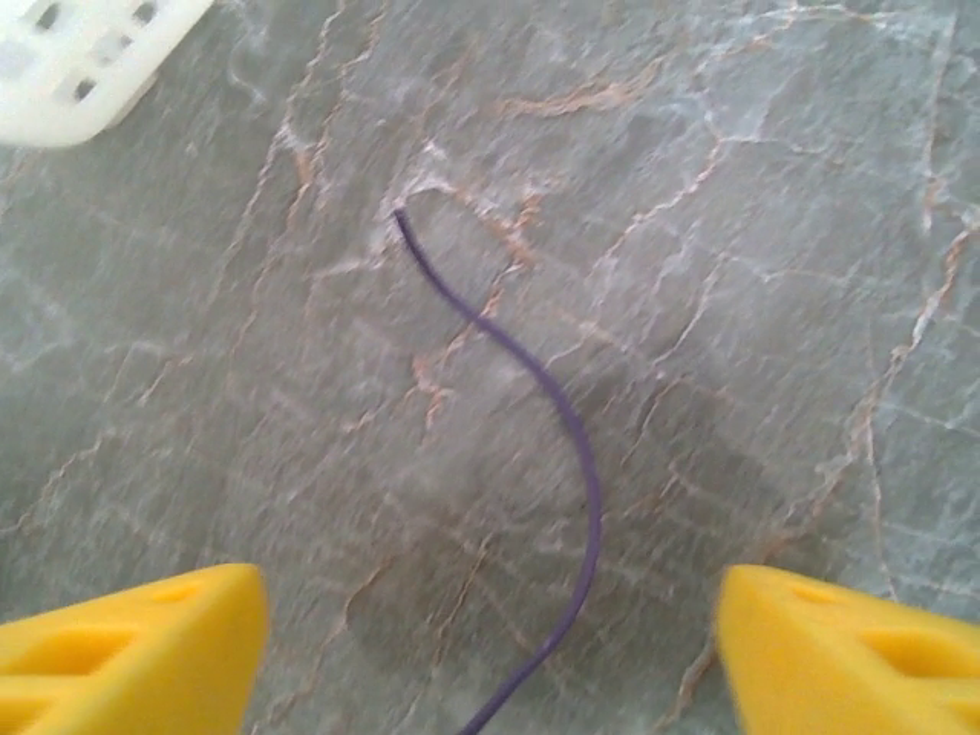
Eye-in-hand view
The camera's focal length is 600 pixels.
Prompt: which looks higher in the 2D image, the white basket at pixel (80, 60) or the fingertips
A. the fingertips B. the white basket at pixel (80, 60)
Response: B.

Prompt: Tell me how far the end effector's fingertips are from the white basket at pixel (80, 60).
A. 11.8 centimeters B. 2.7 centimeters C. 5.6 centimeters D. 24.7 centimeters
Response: A.

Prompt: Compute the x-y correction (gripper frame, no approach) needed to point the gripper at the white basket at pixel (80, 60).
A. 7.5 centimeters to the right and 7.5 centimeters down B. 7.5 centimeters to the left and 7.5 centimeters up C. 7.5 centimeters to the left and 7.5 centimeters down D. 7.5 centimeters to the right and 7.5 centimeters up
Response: B.

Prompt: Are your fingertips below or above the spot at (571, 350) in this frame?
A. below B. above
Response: A.

